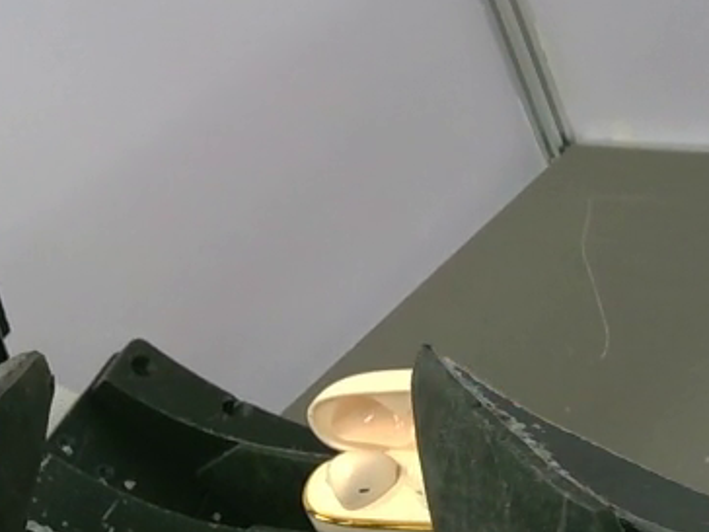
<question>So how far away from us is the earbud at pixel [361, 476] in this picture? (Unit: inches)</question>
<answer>It's about 7.6 inches away.</answer>
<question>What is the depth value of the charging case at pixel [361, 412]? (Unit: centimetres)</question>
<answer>Depth: 20.1 centimetres.</answer>
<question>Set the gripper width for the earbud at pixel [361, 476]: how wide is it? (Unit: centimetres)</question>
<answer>That'd be about 1.6 centimetres.</answer>
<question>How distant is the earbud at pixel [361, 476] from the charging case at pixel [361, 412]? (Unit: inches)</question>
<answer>It's about 0.7 inches.</answer>
